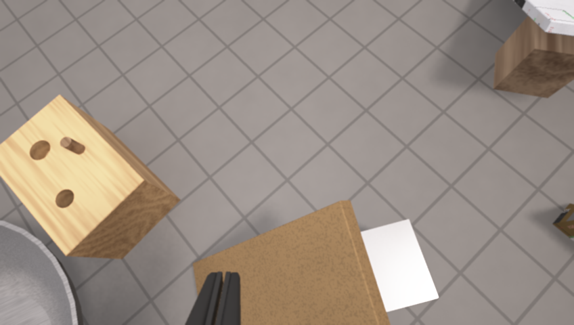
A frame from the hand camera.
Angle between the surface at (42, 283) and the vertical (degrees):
55
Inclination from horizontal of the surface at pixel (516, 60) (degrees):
90
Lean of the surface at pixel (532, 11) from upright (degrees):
0
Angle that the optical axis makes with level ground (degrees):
71
